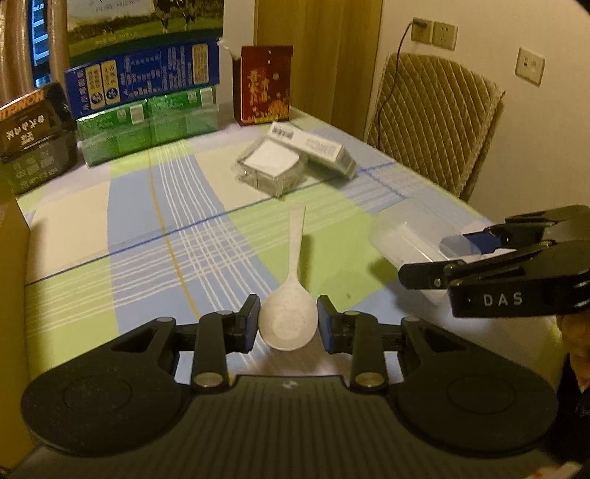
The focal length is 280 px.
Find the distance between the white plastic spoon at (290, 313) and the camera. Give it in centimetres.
15 cm
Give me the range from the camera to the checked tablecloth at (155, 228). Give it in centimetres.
29 cm
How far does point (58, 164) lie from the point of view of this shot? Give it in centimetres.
36 cm
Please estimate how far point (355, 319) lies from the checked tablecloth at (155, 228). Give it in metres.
0.26 m
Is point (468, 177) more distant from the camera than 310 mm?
yes
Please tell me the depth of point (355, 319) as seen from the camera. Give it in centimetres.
10 cm
